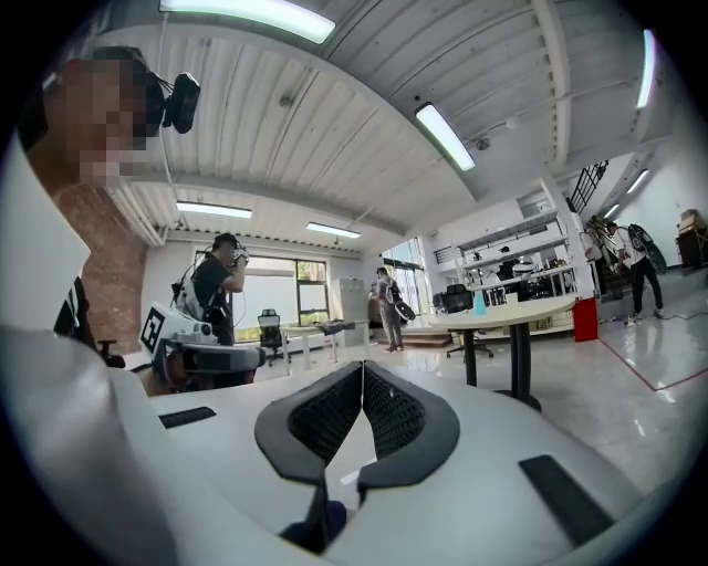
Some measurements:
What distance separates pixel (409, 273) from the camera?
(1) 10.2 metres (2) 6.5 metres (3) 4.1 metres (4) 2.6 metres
(2) 6.5 metres

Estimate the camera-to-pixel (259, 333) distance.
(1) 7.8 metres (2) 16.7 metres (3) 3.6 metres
(3) 3.6 metres

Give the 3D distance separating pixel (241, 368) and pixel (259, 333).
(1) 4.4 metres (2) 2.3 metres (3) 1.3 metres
(1) 4.4 metres

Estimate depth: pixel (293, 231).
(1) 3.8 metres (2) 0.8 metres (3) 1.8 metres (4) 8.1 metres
(1) 3.8 metres

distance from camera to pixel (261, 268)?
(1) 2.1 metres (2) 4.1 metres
(2) 4.1 metres

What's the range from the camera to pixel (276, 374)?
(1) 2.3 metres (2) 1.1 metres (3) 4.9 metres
(1) 2.3 metres

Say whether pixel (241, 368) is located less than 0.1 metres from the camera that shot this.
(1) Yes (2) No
(2) No

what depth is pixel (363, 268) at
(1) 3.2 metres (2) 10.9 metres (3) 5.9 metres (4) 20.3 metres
(3) 5.9 metres

